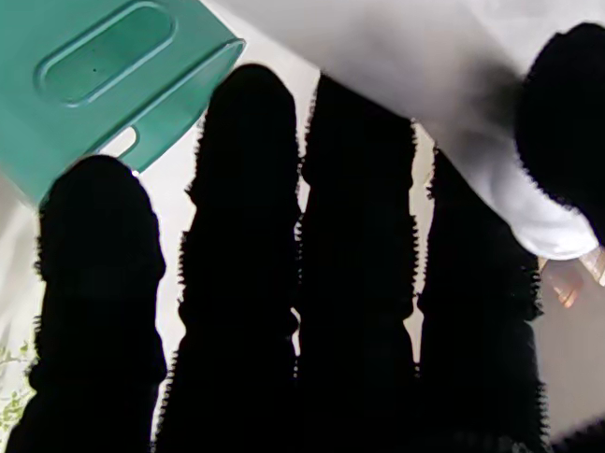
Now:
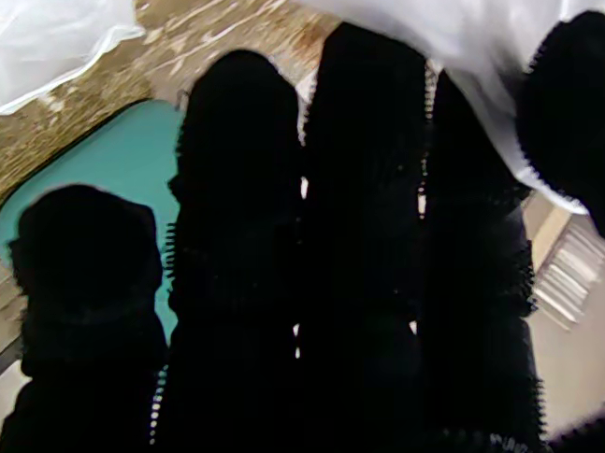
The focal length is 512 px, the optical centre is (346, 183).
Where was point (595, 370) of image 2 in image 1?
hidden
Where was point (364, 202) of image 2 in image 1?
moved
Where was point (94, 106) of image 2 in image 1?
out of view
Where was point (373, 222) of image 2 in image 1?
moved
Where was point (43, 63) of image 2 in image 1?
out of view
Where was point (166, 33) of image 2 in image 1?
out of view
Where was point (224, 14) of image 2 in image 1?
out of view
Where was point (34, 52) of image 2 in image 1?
out of view
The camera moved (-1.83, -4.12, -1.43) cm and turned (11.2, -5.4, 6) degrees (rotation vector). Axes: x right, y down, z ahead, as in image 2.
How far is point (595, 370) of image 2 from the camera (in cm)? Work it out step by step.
Same point in image 1: hidden, so can't triangulate
Depth ≈ 75.0 cm
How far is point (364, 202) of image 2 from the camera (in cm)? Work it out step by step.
Same point in image 1: it moved, so can't triangulate
Depth ≈ 9.0 cm
